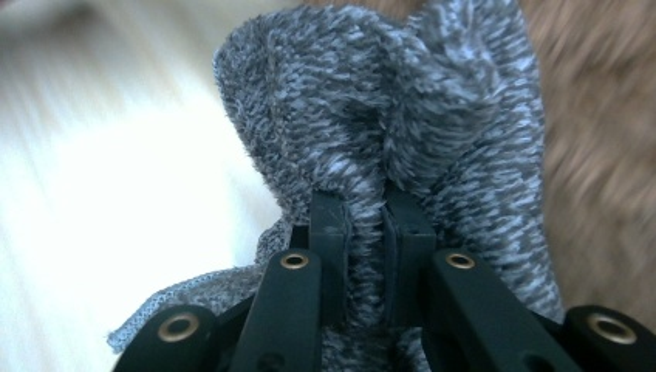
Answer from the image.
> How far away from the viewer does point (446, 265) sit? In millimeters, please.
67 mm from the camera.
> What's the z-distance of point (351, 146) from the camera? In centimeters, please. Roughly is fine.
Its depth is about 9 cm.
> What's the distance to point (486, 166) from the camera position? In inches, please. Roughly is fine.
Roughly 3 in.
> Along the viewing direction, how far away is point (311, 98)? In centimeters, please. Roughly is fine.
Roughly 9 cm from the viewpoint.
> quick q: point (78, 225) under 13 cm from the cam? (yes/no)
no
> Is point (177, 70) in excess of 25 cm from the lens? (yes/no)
no
